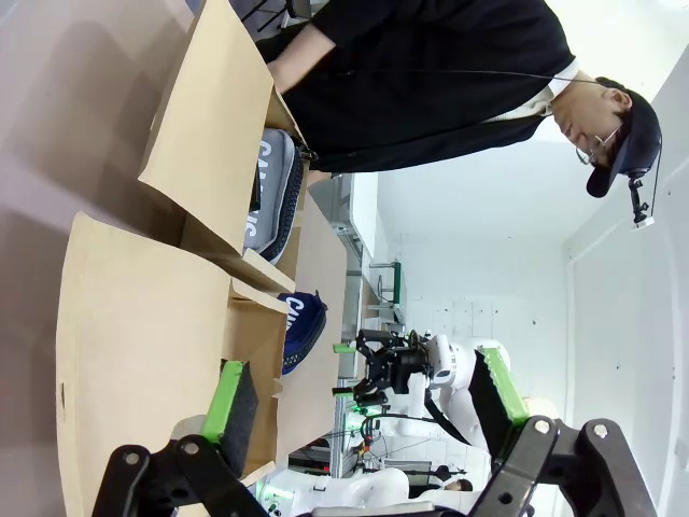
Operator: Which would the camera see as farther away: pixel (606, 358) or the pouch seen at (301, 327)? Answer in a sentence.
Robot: Measured from the camera, the farther of pixel (606, 358) and the pouch seen at (301, 327) is pixel (606, 358).
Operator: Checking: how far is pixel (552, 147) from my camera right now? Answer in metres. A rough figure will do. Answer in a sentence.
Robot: The estimated depth of pixel (552, 147) from the camera is 2.5 metres.
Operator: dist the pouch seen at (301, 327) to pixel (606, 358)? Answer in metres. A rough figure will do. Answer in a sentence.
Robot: Taking depth into account, the pouch seen at (301, 327) and pixel (606, 358) are 2.7 metres apart.
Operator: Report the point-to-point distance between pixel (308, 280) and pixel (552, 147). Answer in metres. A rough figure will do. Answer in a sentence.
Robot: From pixel (308, 280) to pixel (552, 147) it is 2.5 metres.
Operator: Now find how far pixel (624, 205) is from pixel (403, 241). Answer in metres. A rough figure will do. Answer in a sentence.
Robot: From pixel (403, 241) to pixel (624, 205) it is 2.1 metres.
